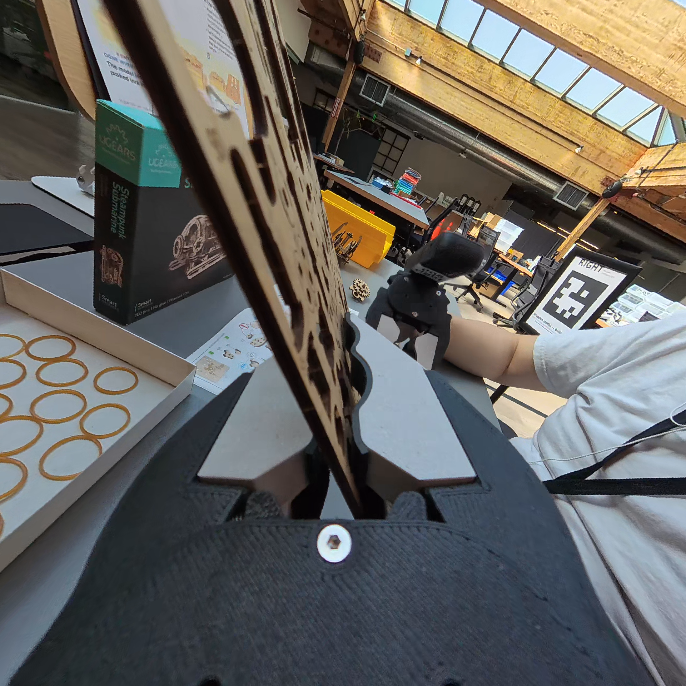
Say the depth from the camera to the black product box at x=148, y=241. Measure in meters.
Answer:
roughly 0.244 meters
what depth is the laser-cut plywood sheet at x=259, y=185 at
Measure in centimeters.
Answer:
roughly 4.7 centimeters
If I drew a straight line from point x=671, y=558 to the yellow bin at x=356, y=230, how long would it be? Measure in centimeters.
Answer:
roughly 71.7 centimeters
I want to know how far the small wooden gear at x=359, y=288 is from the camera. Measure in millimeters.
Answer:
roughly 571 millimeters
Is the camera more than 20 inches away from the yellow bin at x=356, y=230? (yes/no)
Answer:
yes
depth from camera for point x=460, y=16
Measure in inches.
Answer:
roughly 190.3 inches
